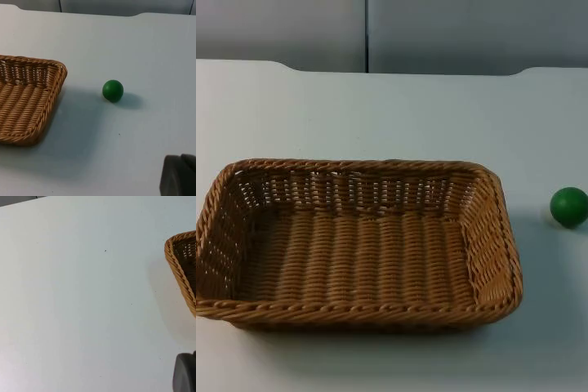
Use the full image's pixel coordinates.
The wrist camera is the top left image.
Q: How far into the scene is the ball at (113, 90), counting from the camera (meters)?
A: 0.50 m
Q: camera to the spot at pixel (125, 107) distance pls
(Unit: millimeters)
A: 511 mm
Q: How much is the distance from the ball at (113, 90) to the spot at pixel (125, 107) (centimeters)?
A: 4 cm
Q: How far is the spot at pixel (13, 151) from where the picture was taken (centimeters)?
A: 45 cm
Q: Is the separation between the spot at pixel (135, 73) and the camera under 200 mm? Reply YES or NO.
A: NO
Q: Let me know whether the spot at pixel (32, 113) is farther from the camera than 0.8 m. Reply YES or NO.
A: NO
